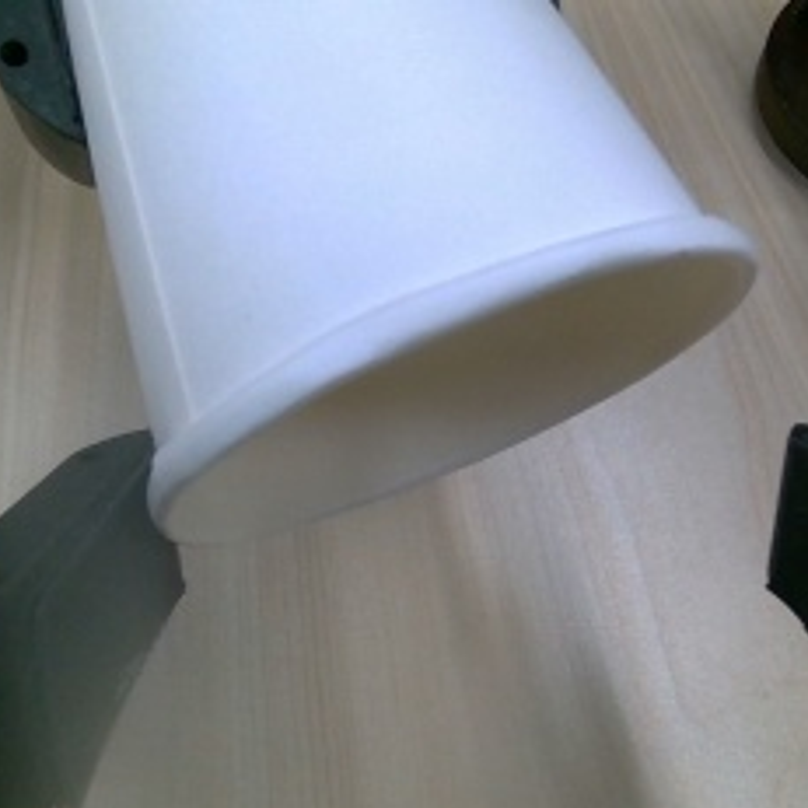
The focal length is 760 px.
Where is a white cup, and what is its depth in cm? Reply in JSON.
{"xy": [417, 246], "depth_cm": 6.2}
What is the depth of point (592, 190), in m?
0.066
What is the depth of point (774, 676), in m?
0.149
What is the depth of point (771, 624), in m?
0.154
